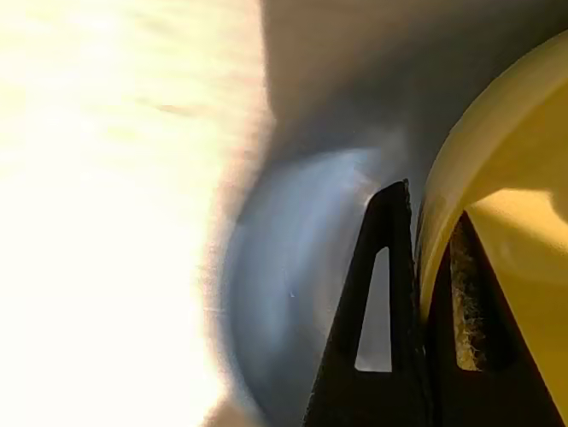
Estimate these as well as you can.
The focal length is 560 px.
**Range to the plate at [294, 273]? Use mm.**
It's 181 mm away.

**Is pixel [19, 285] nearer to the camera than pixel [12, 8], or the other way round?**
Pixel [12, 8], I think.

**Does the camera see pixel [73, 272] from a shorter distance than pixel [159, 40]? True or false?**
false

